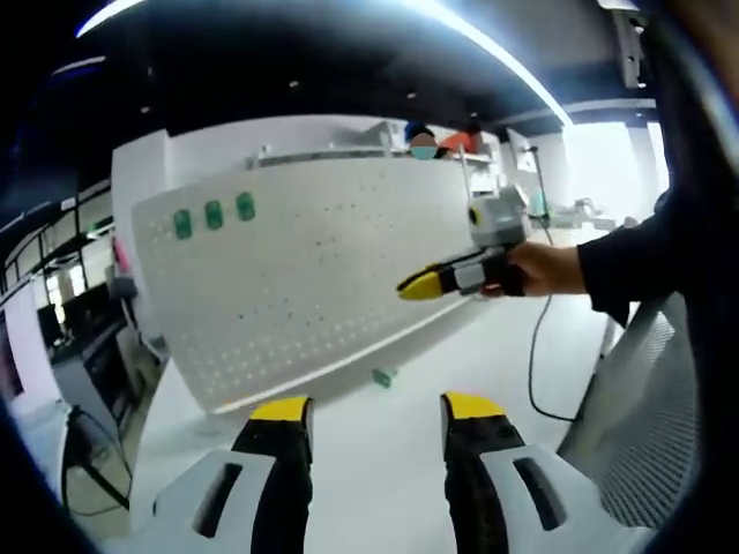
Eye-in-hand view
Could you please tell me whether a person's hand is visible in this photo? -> Yes, a hand is visible on the right side of the photo.
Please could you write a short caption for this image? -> Handheld gripper beside a white pegboard
Hey, which is nearer the camera, the table at (x=370, y=439) or the pegboard at (x=313, y=277)? -> table
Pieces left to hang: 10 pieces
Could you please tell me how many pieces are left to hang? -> 10 pieces
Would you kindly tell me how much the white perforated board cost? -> I'm sorry, but the photo can't show what the board cost.
